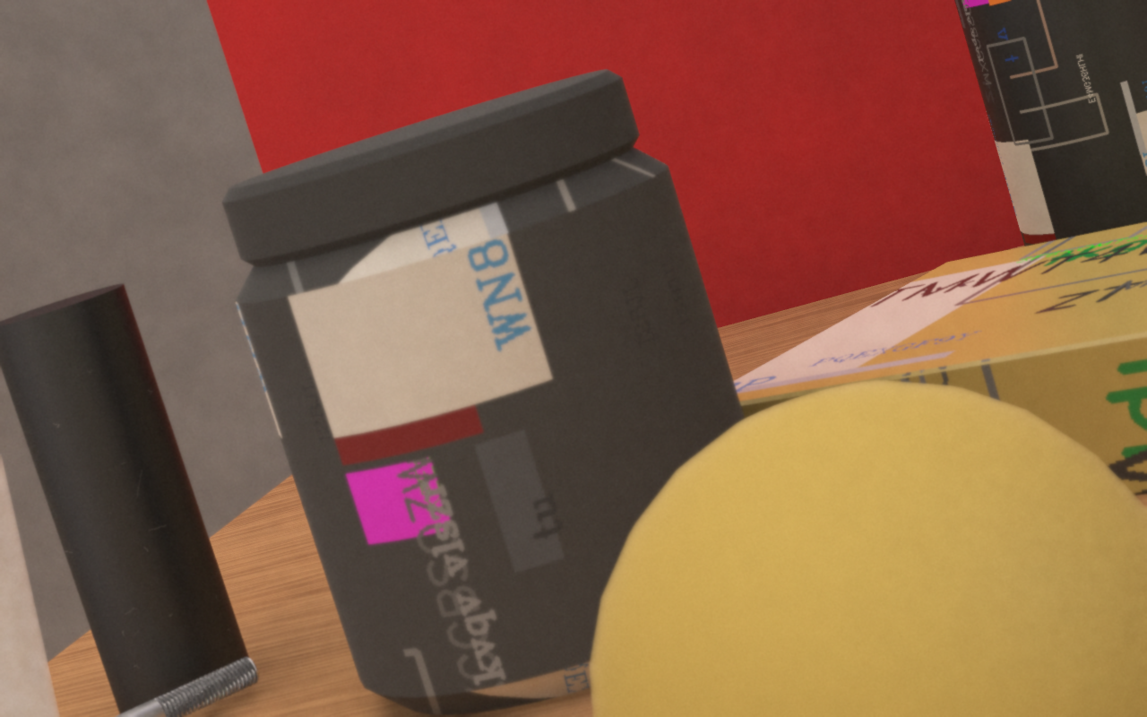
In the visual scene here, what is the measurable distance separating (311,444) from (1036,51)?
0.238 m

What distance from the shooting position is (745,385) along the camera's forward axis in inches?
20.90

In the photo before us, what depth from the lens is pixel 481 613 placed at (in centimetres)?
44.9

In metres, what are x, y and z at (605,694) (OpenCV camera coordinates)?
(0.003, 0.036, 0.275)

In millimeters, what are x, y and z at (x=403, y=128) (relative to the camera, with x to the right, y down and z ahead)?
(-33, -44, 501)

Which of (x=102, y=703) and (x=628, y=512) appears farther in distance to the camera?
(x=102, y=703)

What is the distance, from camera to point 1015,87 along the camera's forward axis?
623 millimetres

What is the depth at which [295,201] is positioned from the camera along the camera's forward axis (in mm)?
447

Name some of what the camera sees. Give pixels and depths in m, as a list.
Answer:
- jar [480, 379]: 0.441 m

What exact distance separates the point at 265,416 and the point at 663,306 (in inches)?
98.00

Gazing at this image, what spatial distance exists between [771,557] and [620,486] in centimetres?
18.8

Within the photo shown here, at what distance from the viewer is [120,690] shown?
541mm

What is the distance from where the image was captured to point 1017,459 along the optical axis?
0.874ft

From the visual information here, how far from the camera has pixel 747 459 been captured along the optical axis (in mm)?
272

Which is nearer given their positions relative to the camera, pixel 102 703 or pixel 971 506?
pixel 971 506

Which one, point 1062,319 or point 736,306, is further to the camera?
point 736,306

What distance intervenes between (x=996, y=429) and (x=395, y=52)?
0.611m

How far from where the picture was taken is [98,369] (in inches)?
20.79
